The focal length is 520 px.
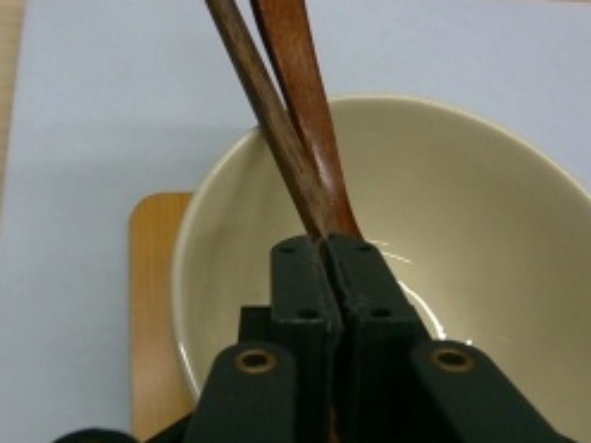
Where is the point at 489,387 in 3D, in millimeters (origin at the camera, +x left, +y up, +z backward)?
(-25, -21, -66)

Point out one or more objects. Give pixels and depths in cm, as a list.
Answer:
- cream bowl (513, 265): 16.5 cm
- brown spoon (299, 63): 13.5 cm
- thin dark chopstick (251, 67): 13.2 cm
- wooden coaster (153, 313): 17.2 cm

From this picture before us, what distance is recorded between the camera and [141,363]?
0.534 ft

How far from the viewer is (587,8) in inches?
12.74

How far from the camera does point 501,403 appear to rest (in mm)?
62

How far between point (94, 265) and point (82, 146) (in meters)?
0.053

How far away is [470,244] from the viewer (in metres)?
0.171

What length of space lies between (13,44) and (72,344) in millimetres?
165

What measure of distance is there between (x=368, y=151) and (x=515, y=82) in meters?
0.157

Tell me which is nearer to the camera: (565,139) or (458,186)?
(458,186)

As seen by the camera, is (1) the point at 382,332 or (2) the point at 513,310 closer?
(1) the point at 382,332

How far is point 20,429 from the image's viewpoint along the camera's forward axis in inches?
5.86

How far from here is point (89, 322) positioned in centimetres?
16.9

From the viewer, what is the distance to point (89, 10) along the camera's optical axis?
0.240 meters

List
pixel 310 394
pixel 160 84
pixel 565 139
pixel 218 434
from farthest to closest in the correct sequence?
pixel 565 139, pixel 160 84, pixel 310 394, pixel 218 434

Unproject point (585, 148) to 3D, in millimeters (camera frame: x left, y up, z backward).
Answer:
(-143, 36, -261)

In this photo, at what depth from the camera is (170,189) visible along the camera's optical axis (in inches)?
7.92

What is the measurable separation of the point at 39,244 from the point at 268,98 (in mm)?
103
